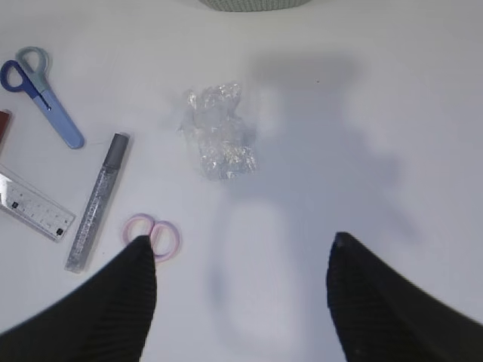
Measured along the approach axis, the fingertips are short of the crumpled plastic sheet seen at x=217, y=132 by 23 cm.
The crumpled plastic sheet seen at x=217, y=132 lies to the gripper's left.
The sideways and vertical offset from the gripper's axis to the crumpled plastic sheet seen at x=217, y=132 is 2 cm to the left and 4 cm down.
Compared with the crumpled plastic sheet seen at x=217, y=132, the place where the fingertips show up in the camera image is lower.
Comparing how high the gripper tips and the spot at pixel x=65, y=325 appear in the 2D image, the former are higher.
